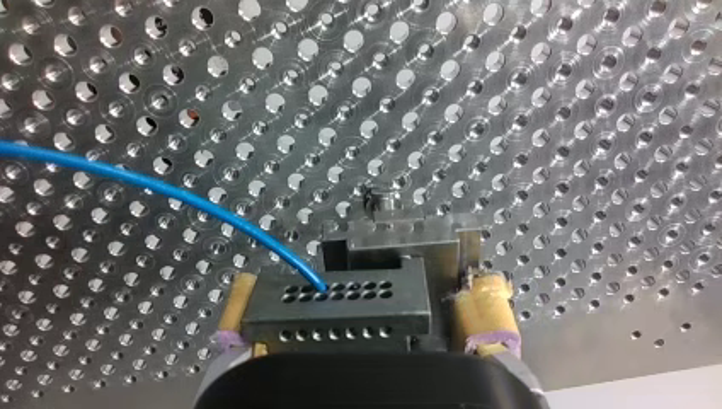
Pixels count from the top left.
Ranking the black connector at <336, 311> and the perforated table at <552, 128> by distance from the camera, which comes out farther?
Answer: perforated table
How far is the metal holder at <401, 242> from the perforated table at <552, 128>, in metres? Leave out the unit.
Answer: 0.150
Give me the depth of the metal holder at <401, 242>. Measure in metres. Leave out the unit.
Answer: 0.127
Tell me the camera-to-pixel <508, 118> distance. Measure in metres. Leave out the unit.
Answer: 0.240
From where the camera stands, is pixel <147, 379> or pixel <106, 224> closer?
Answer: pixel <106, 224>
